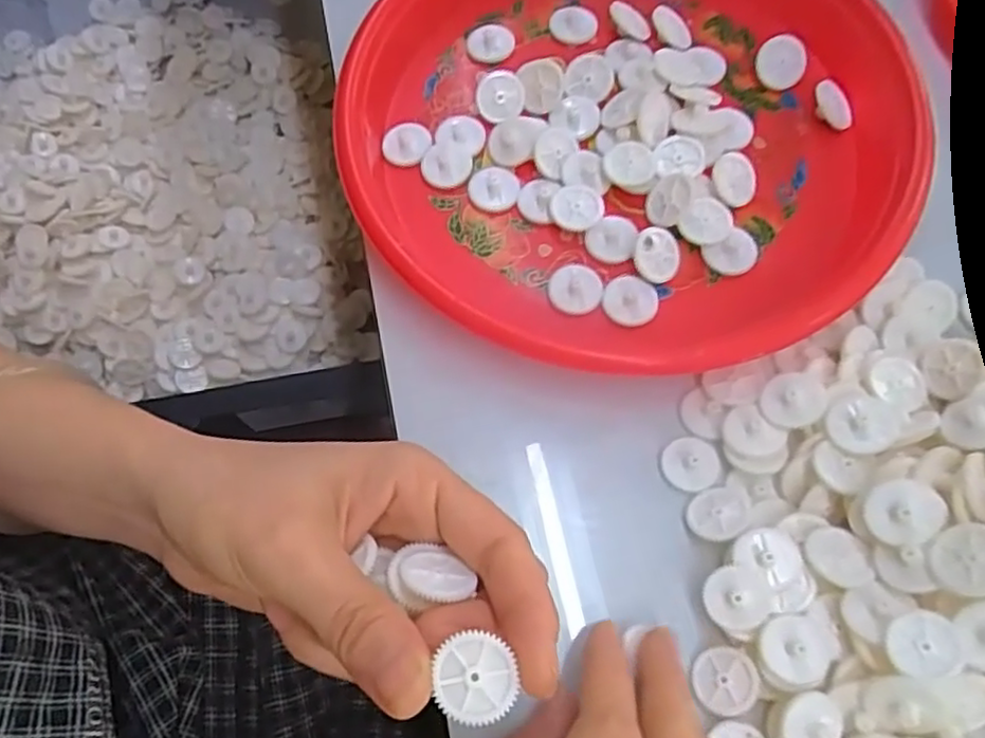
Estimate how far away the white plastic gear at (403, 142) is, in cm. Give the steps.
Opposite edges: (381, 143), (432, 143)
Physical span ≈ 2.3 cm
Span in the image = 432 - 381 = 51 px
Focal length ≈ 710 px
Depth = focal length × physical span / span in the image = 710 × 2.3 / 51 = 32.0 cm
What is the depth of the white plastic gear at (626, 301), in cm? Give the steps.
Opposite edges: (601, 302), (659, 302)
Physical span ≈ 2.3 cm
Span in the image = 659 - 601 = 58 px
Depth = focal length × physical span / span in the image = 710 × 2.3 / 58 = 28.2 cm
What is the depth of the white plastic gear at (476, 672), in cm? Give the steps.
Opposite edges: (476, 630), (476, 728)
Physical span ≈ 2.4 cm
Span in the image = 728 - 630 = 98 px
Depth = focal length × physical span / span in the image = 710 × 2.4 / 98 = 17.4 cm
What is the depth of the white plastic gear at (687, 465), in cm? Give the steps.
Opposite edges: (659, 465), (722, 465)
Physical span ≈ 2.4 cm
Span in the image = 722 - 659 = 63 px
Depth = focal length × physical span / span in the image = 710 × 2.4 / 63 = 27.0 cm
